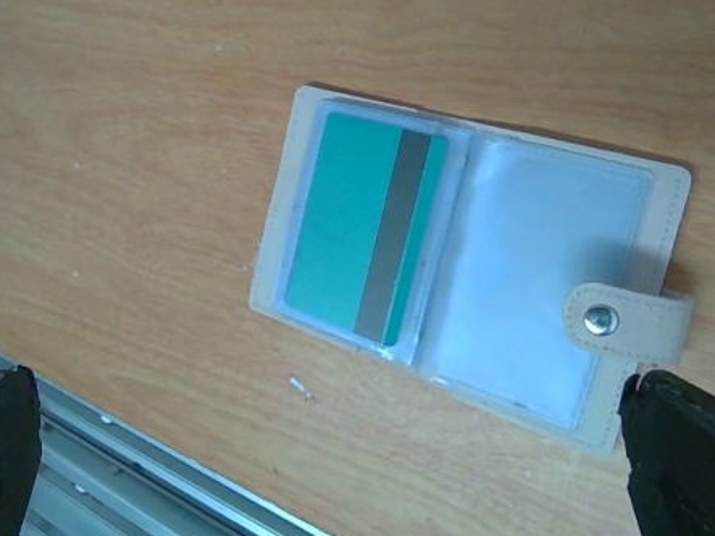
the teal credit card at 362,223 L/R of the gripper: right
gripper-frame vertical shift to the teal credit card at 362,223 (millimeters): down 57
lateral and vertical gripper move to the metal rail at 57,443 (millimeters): left 156 and down 221
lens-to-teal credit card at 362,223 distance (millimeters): 258
